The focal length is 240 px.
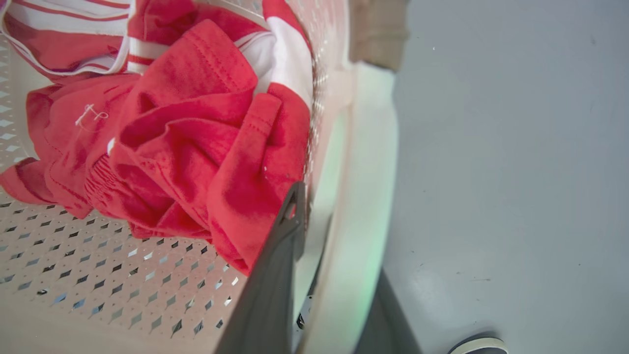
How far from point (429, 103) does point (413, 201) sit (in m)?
0.160

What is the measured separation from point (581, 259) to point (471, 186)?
26.7 centimetres

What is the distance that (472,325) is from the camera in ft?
1.479

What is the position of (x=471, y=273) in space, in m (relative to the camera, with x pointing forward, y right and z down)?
(0.426, 0.284, 0.175)

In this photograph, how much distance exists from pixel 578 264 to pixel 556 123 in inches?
10.60

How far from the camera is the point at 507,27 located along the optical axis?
1.152 ft

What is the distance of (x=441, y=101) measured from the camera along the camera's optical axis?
0.379m

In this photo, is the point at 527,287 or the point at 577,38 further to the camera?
the point at 527,287

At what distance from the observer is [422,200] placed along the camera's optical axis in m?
0.399

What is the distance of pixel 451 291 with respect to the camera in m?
0.436

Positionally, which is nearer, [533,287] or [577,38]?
[577,38]

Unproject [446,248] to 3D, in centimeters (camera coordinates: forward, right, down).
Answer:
(41.7, 23.3, 12.7)

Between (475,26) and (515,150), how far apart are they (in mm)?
204

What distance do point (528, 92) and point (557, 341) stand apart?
0.499m

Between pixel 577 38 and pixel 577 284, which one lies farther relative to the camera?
pixel 577 284

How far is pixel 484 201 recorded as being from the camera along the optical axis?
1.297 ft

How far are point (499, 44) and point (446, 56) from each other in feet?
0.270

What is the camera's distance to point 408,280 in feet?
1.430

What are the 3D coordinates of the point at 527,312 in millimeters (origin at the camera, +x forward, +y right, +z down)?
(440, 411, 262)

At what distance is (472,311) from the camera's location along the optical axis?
17.48 inches

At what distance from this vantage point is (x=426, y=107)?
1.246ft
